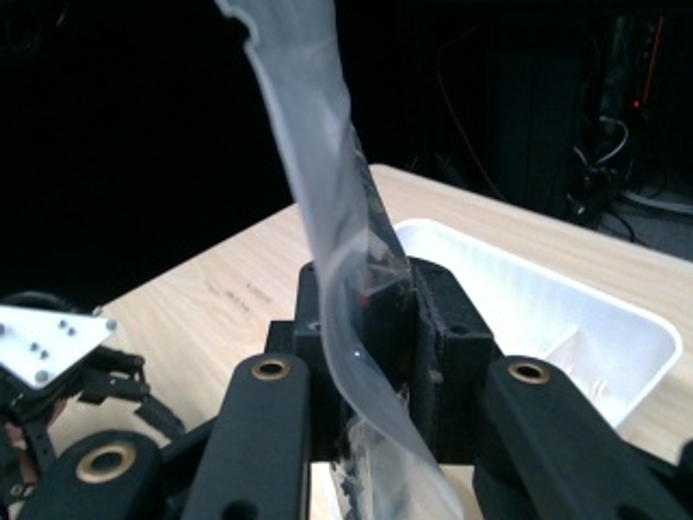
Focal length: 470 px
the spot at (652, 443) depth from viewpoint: 333 millimeters
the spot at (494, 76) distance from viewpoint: 1399 millimeters
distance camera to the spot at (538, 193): 1496 millimeters
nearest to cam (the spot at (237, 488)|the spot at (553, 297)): The spot at (237, 488)
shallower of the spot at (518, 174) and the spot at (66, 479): The spot at (66, 479)
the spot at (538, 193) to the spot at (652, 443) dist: 1268 millimeters
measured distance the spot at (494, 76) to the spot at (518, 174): 310 millimeters
